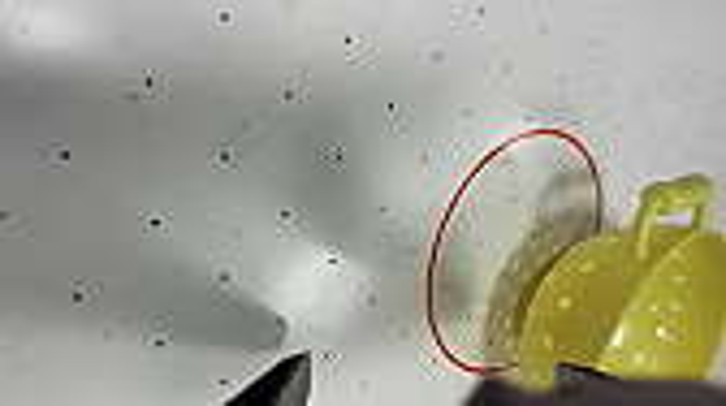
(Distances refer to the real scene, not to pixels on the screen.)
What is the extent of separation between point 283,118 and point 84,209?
56mm

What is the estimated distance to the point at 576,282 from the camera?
0.155 meters

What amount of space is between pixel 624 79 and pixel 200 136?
20.6 cm

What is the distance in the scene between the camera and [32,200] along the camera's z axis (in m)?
0.091

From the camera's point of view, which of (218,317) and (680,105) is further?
(680,105)

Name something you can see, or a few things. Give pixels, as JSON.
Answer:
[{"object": "yellow-green bowl", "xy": [637, 317]}, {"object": "red ring", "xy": [512, 244]}]

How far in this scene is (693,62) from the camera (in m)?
0.232

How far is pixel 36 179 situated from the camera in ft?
0.297

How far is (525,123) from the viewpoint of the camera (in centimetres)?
17.0

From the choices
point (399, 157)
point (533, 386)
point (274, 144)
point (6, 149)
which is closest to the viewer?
point (6, 149)

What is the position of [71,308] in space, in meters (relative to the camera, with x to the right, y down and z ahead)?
(-0.074, 0.027, 0.100)

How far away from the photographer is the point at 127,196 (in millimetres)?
101

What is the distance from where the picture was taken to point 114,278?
4.06 inches

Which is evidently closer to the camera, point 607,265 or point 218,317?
point 218,317

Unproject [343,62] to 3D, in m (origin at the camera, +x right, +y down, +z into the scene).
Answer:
(-0.006, -0.044, 0.122)

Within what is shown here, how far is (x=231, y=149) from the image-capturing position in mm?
111

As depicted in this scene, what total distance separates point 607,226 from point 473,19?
0.504 feet

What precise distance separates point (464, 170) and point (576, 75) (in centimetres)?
7.6
